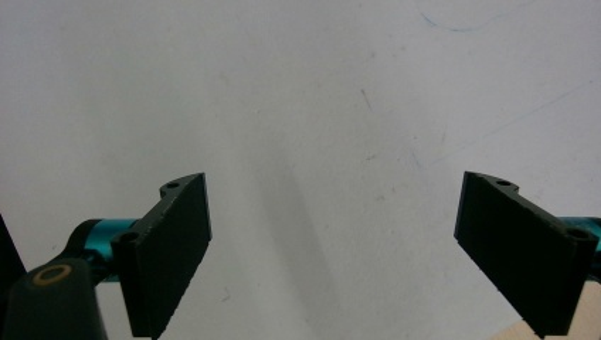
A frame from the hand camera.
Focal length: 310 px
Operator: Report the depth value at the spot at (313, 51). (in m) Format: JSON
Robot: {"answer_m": 0.206}
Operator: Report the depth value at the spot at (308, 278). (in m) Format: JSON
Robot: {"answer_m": 0.195}
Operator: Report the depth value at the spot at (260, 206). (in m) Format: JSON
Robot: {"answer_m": 0.196}
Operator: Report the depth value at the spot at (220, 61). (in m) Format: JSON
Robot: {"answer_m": 0.201}
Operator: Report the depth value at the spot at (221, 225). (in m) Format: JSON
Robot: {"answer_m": 0.193}
